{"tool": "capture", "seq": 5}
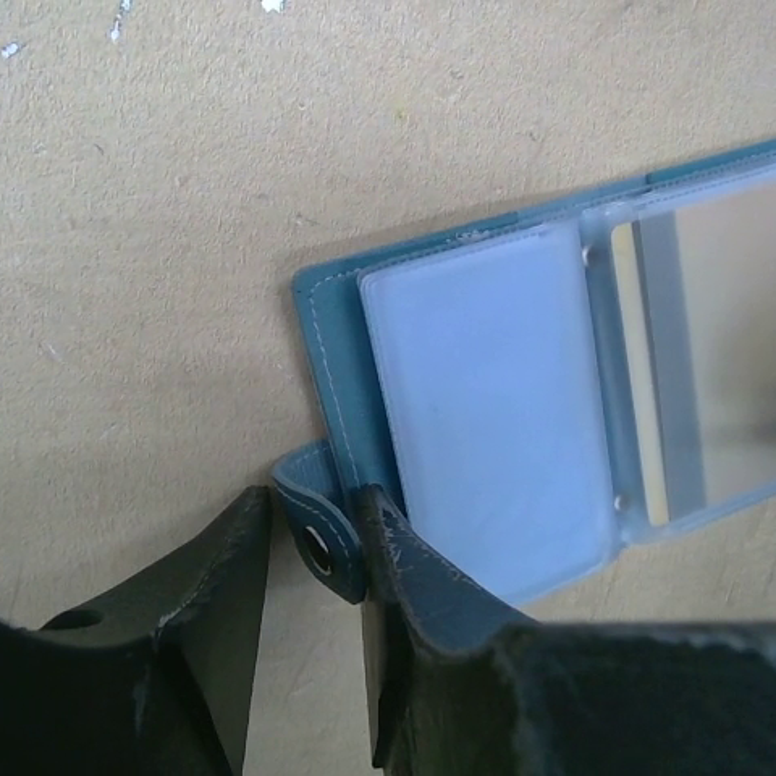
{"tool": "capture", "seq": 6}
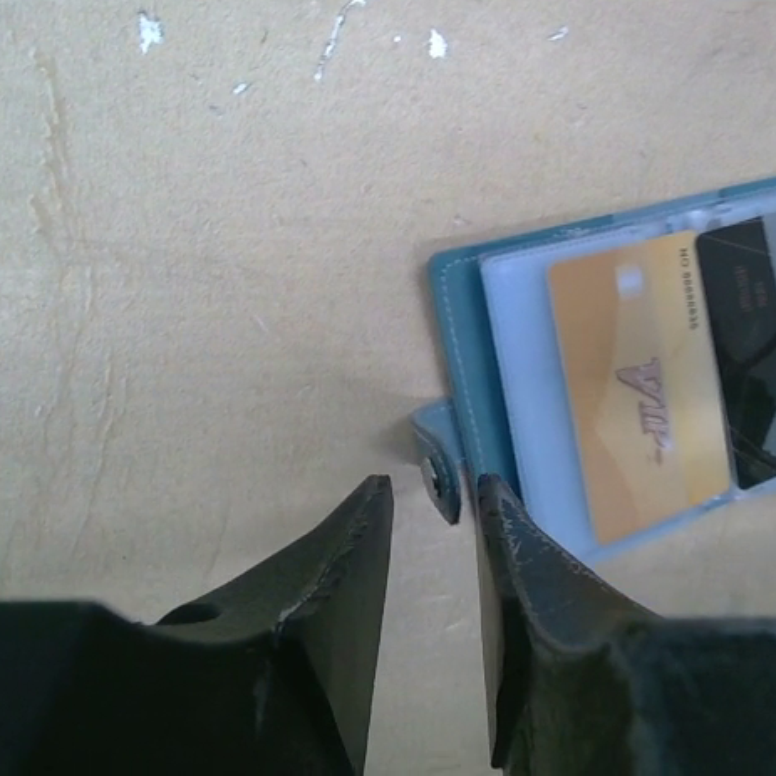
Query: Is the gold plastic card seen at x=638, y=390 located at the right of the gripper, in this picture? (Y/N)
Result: Y
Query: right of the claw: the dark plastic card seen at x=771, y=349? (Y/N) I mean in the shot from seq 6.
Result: Y
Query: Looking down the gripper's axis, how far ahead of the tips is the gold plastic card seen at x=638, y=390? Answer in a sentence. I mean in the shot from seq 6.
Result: Counting only the direction the gripper points, the gold plastic card seen at x=638, y=390 is ahead of the jaw tips by 4.6 cm.
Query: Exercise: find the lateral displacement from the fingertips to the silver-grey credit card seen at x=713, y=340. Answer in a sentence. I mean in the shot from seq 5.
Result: The arm's lateral step to align the jaws with the silver-grey credit card seen at x=713, y=340 is 10.9 cm to the right.
